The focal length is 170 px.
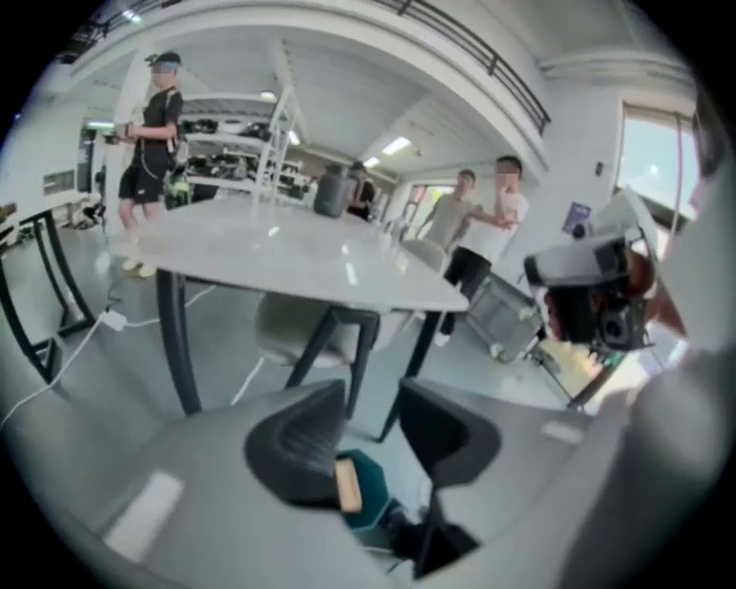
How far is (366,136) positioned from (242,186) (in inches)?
148.53

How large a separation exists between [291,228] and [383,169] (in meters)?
6.652

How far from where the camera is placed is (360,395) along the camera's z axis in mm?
833

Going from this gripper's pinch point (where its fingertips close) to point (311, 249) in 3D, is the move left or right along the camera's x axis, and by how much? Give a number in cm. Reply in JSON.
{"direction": "left", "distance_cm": 10.5}

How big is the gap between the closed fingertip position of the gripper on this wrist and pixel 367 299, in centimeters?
10.4

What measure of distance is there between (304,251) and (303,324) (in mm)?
223

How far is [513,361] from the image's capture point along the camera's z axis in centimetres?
169.6

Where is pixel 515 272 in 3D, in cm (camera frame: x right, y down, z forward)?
(212.5, -34.0, 207.5)

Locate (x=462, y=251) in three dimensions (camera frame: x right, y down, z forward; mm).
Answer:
(797, -377, 1354)

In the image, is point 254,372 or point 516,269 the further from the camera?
point 516,269

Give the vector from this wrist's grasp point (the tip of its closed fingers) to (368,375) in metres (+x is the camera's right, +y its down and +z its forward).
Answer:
(-0.013, 0.421, 0.861)

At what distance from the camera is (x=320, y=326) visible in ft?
1.115

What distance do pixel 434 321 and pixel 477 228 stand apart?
125.6 cm

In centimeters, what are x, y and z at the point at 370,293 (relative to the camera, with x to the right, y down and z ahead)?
(0.2, -0.2, 21.3)

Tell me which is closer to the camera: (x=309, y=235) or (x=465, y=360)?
(x=309, y=235)

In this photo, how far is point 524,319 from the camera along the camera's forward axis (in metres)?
1.520

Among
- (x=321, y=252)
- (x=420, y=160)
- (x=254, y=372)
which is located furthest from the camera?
(x=420, y=160)

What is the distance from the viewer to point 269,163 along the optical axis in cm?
456.0

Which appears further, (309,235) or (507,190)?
(507,190)

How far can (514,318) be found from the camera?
5.401 ft

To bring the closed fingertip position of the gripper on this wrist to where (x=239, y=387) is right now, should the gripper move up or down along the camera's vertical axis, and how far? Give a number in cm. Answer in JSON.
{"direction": "down", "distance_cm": 36.3}

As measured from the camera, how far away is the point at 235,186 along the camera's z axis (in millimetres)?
1258

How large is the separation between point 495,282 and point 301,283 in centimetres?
251.7

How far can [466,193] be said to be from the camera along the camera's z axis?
1423 mm

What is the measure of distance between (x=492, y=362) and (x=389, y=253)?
1854 millimetres

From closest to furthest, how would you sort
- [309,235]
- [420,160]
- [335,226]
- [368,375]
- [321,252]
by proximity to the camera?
[321,252] < [309,235] < [335,226] < [368,375] < [420,160]

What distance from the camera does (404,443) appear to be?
25.99 inches
